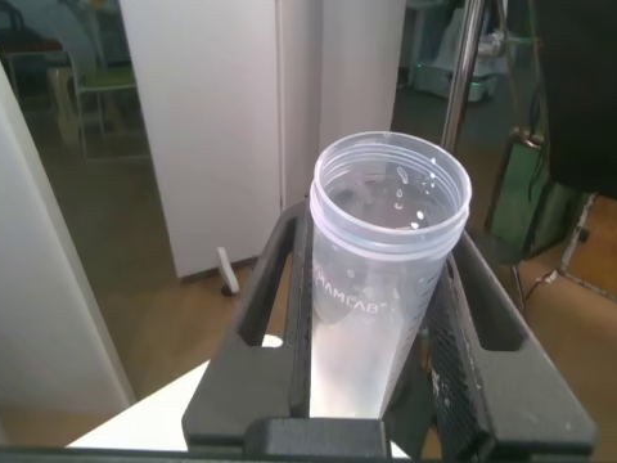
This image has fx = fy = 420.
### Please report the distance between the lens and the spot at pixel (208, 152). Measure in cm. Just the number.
127.3

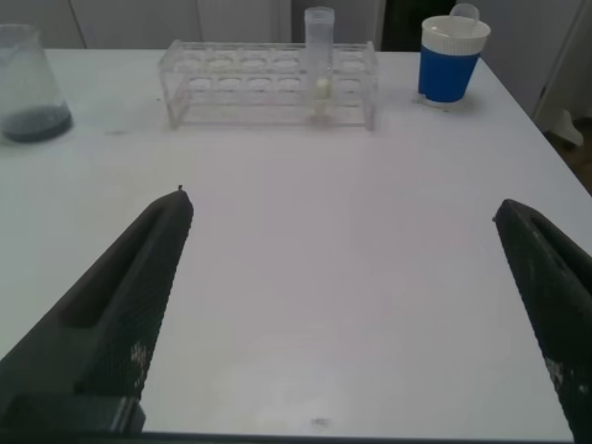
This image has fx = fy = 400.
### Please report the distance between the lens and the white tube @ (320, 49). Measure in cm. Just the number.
43.3

